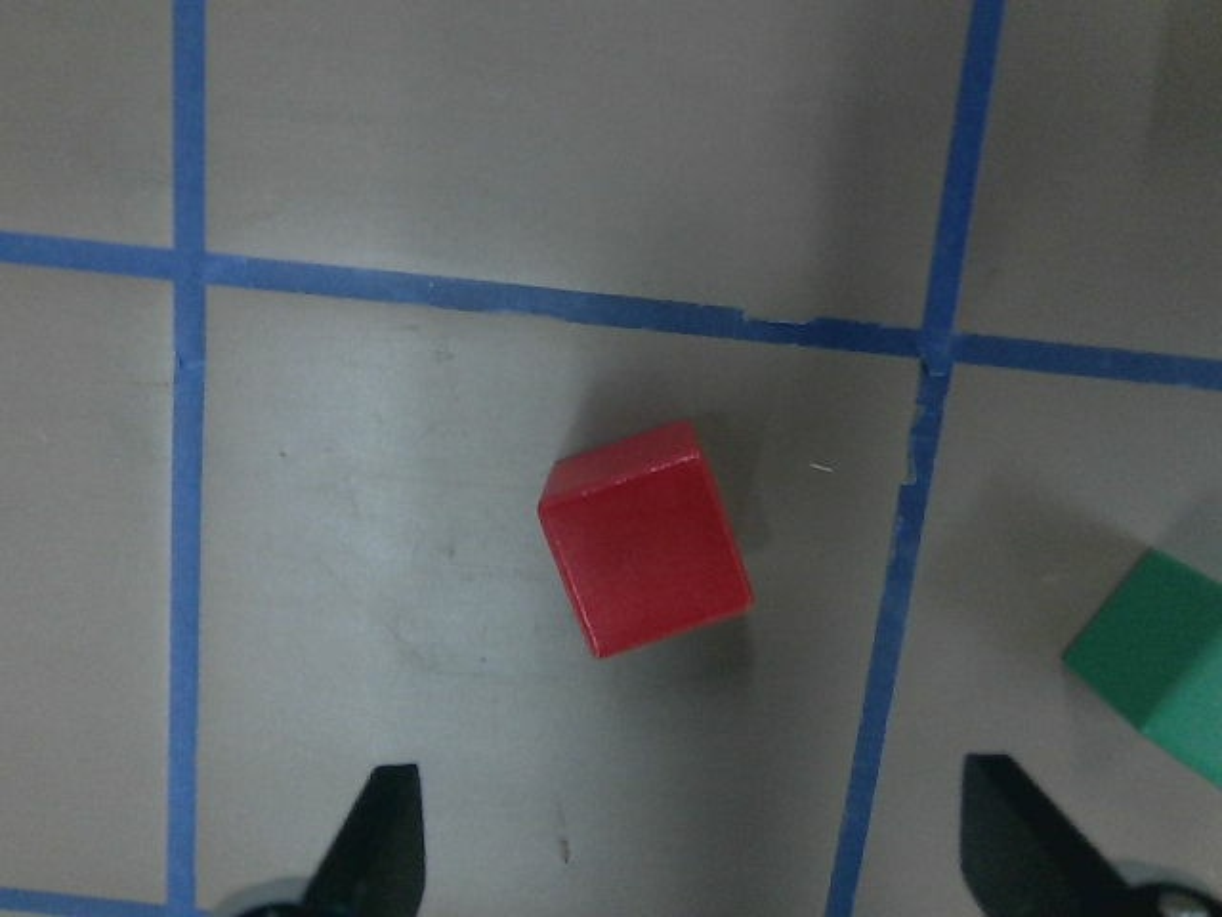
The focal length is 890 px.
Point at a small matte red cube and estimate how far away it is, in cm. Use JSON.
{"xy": [634, 520], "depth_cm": 23.7}
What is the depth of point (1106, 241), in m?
0.273
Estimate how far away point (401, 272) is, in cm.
27.4
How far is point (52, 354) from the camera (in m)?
0.279
